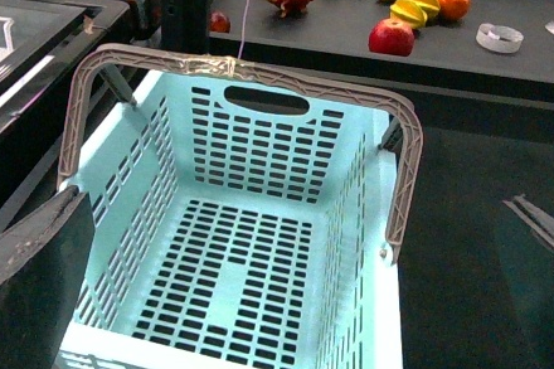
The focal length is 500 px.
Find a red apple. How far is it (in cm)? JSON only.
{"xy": [392, 37], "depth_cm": 109.3}
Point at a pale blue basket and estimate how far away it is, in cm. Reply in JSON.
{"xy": [238, 290], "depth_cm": 59.4}
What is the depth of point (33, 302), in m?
0.077
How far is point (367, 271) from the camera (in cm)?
41.7
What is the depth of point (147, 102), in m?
0.582
